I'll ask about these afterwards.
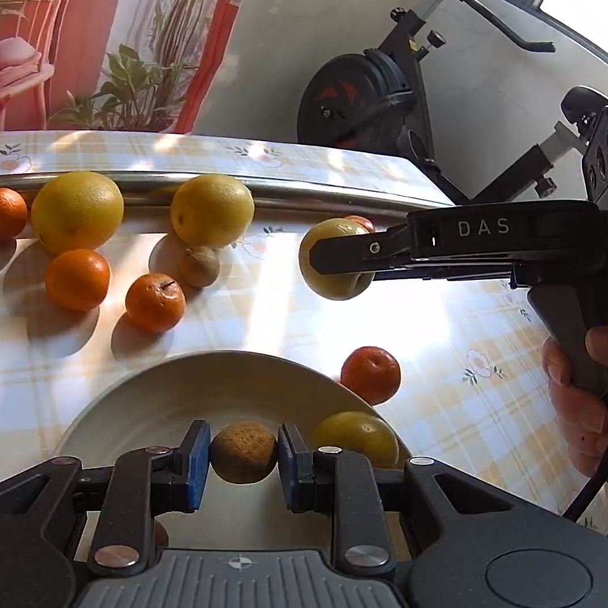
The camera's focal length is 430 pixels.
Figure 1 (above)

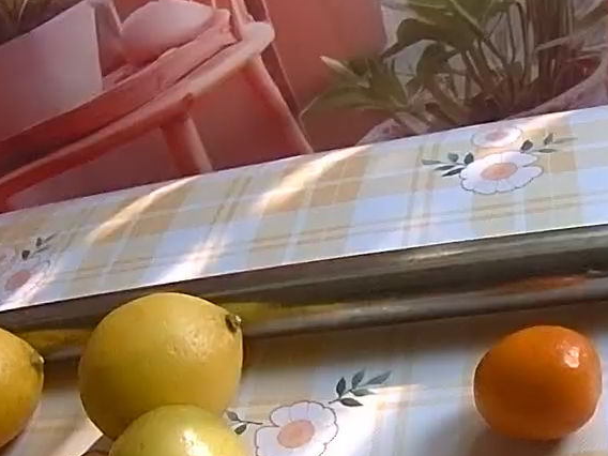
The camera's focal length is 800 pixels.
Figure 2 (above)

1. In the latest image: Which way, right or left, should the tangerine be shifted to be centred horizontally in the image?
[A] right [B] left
[B] left
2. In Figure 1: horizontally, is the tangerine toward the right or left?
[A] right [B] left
[B] left
